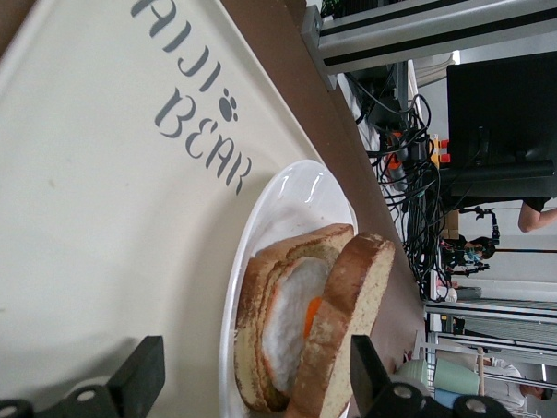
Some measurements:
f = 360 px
Measure the spot at pixel x=345, y=310 to the spot at pixel x=173, y=73, straight line. Give it in m. Roughly is fine. Leave out the unit.
=> 0.15
At what distance from the camera does the spot at pixel x=408, y=316 appear? Give it in m. Roughly is fine. Leave out the unit.
=> 0.91
Work out how far the spot at pixel x=43, y=258 is from the spot at pixel x=531, y=23. Give it in m. Roughly is fine. Leave out the unit.
=> 0.36
More than 0.2 m between the camera and the spot at pixel x=531, y=23? (Y/N)
=> Y
What's the depth of the spot at pixel x=173, y=73 in this frame? Give it in m. Roughly is fine. Leave out the unit.
=> 0.18
camera to the spot at pixel x=43, y=258 distance pls
Give it in m. Roughly is fine. Leave out the unit.
=> 0.12
